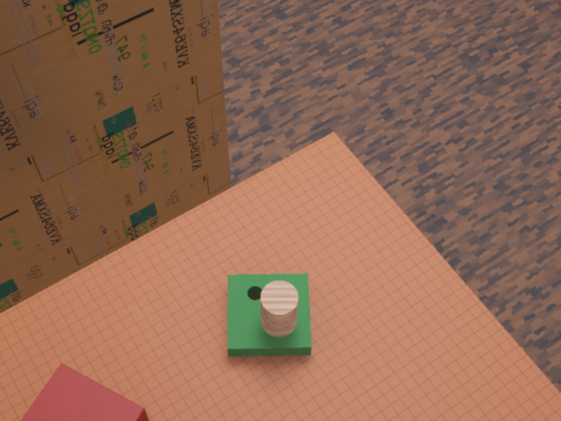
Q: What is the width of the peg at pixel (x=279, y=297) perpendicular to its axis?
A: 1.6 inches
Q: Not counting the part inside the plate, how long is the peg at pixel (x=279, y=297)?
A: 2.5 inches
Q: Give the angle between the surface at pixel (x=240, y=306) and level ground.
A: 0 degrees
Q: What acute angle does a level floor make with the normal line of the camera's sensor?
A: 59 degrees
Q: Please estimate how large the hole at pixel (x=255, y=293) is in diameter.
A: 0.7 inches
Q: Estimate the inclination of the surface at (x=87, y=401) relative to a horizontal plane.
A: 0 degrees
